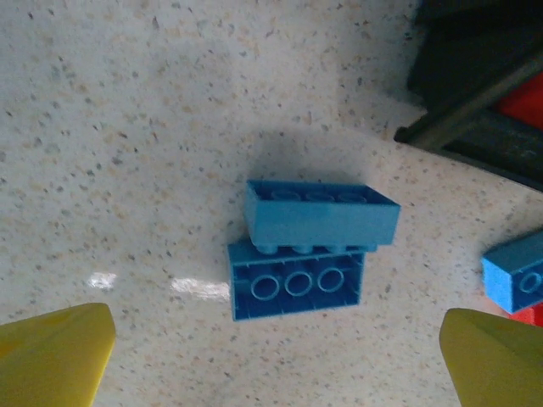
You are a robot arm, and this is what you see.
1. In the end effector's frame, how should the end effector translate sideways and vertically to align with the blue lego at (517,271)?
13.3 centimetres to the right, then 4.3 centimetres down
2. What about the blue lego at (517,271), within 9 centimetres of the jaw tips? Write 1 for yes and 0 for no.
0
